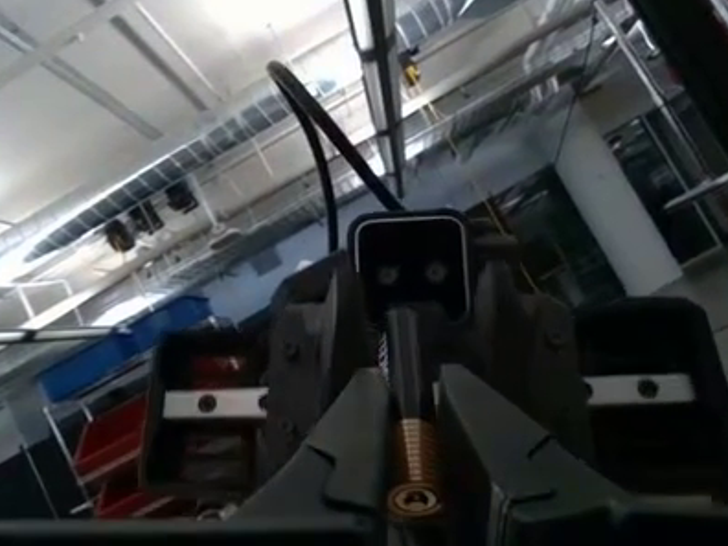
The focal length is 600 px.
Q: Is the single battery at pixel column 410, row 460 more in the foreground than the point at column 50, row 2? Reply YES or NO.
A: YES
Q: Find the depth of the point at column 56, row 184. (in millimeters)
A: approx. 3688 mm
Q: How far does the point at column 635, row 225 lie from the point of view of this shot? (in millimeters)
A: approx. 4624 mm
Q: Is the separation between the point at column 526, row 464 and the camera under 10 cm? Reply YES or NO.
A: YES
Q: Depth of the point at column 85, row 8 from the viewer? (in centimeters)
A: approx. 273 cm
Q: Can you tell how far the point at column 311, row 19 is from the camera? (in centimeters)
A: approx. 358 cm
